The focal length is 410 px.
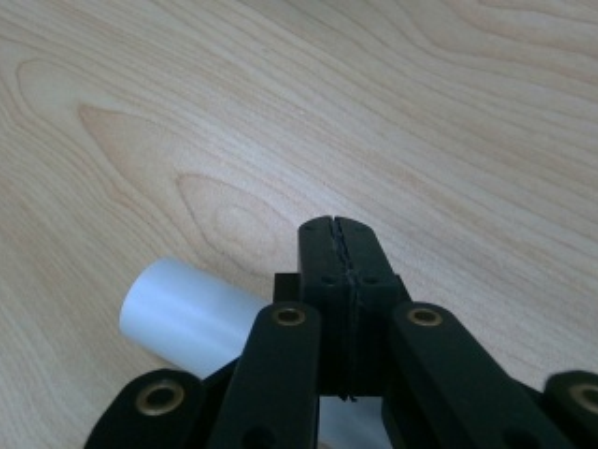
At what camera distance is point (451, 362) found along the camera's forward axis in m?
0.061

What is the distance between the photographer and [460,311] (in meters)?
0.115

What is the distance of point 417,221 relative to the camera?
126mm

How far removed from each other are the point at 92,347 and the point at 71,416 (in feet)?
0.067

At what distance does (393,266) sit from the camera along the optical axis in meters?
0.122

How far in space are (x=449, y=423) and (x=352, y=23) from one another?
145 millimetres

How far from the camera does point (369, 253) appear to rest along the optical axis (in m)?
0.088

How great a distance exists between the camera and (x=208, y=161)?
14.4 centimetres

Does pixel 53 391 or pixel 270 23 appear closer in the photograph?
pixel 53 391

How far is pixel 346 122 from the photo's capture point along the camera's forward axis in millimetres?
141

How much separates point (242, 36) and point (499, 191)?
11.2 cm

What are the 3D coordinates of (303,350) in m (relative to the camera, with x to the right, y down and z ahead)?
(0.001, 0.020, 0.064)

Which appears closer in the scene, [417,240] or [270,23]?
[417,240]

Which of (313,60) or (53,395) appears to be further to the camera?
(313,60)

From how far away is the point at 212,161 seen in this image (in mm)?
144

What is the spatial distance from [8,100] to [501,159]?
19.2 centimetres

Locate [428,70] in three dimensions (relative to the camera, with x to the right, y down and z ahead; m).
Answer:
(0.046, -0.054, 0.143)

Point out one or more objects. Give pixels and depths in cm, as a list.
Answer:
- pale tube [184,317]: 9.9 cm
